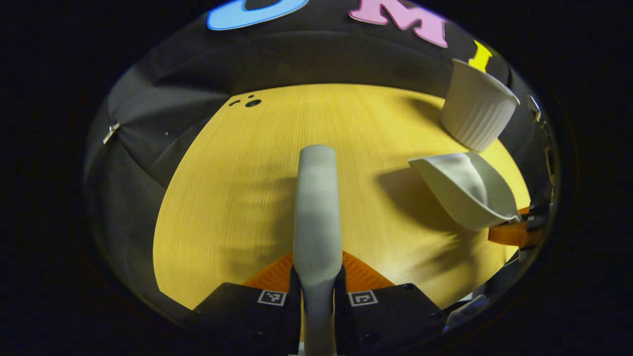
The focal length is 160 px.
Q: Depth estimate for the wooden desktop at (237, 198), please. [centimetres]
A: 21.0 centimetres from the camera.
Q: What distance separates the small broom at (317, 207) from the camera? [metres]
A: Roughly 0.122 metres from the viewpoint.
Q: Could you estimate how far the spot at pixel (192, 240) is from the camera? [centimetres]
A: Approximately 17.3 centimetres.
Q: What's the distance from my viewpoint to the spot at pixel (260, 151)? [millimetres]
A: Maybe 260 millimetres.
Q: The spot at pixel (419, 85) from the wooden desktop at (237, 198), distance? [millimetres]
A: The distance is about 682 millimetres.
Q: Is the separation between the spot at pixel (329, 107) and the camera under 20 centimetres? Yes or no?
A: No.
